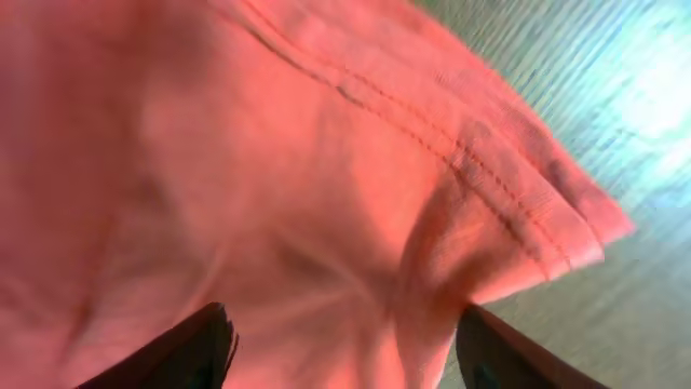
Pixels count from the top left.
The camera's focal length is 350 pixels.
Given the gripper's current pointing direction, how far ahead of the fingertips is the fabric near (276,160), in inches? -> 1.4 inches
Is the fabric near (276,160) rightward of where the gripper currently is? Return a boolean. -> false
